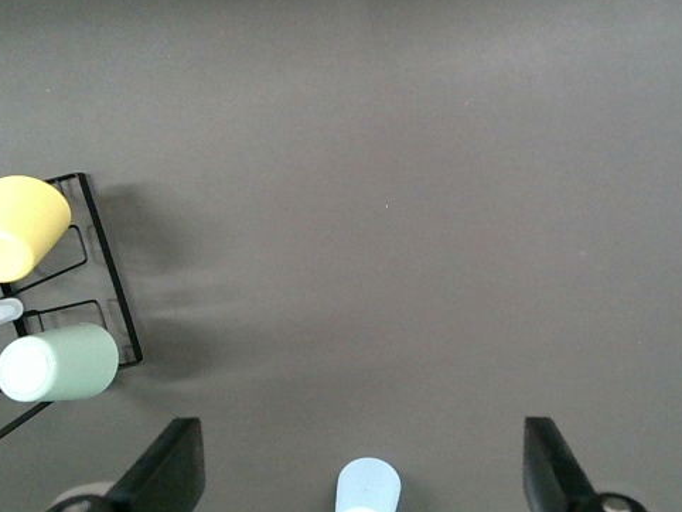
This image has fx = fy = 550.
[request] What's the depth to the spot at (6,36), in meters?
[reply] about 0.606 meters
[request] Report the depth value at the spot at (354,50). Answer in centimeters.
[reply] about 56.0 centimeters
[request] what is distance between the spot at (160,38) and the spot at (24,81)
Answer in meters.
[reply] about 0.159 meters
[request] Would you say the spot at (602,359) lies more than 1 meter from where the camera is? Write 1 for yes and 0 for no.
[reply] 0
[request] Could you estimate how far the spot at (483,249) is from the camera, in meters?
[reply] about 0.585 meters
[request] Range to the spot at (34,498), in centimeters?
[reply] about 72.3 centimeters
